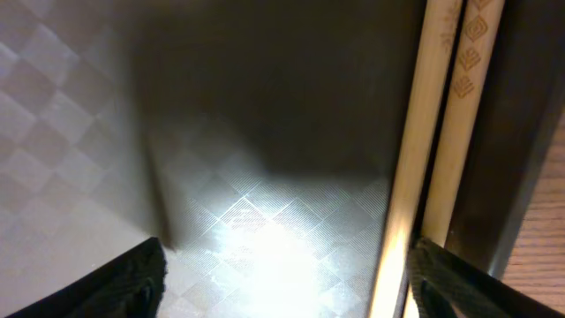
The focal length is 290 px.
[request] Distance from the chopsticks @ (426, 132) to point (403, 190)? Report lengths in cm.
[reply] It's about 2.0 cm.
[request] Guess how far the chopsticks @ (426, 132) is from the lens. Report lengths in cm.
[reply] Roughly 8.3 cm from the viewpoint.
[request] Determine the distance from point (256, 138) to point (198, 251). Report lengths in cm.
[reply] ~4.9 cm
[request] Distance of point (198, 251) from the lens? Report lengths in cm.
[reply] Roughly 10.6 cm from the viewpoint.
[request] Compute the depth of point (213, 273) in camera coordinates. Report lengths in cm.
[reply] 10.9 cm from the camera.
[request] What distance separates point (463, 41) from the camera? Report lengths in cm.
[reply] Looks like 7.5 cm.
